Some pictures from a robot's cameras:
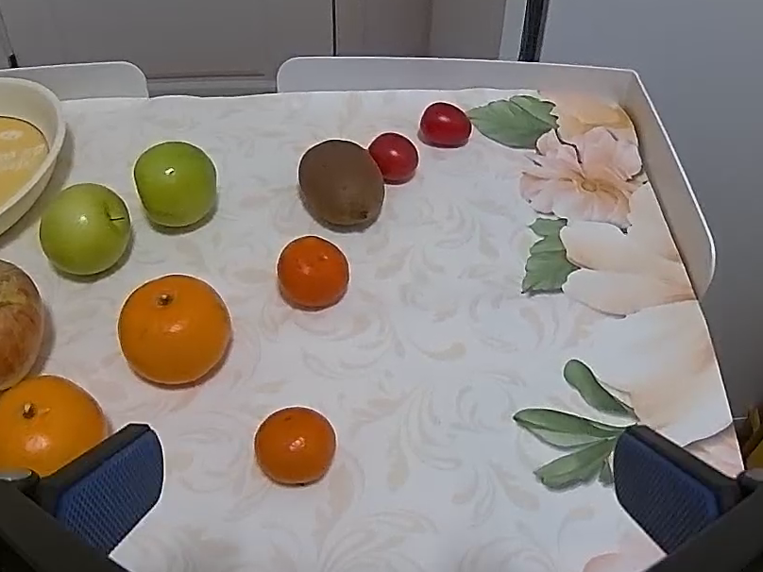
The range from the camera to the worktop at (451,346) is 37.7 cm.
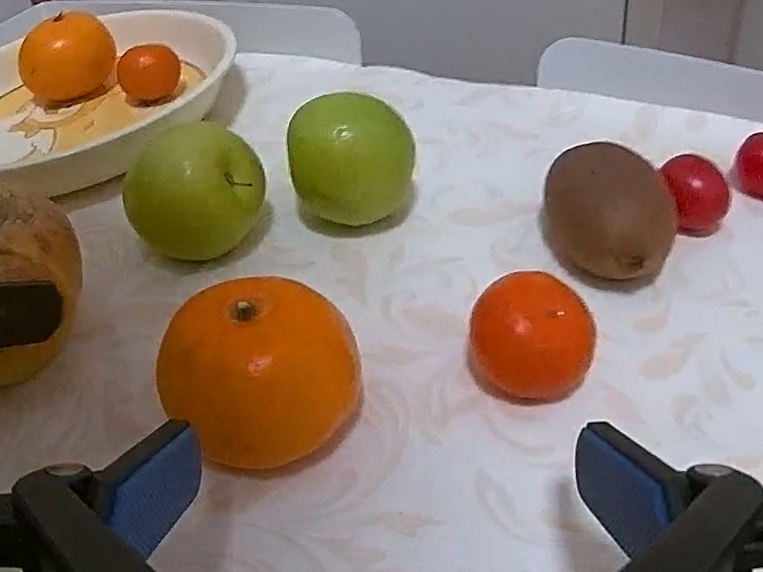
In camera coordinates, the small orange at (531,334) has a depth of 20.0 cm.
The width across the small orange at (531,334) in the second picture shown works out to 3.9 cm.
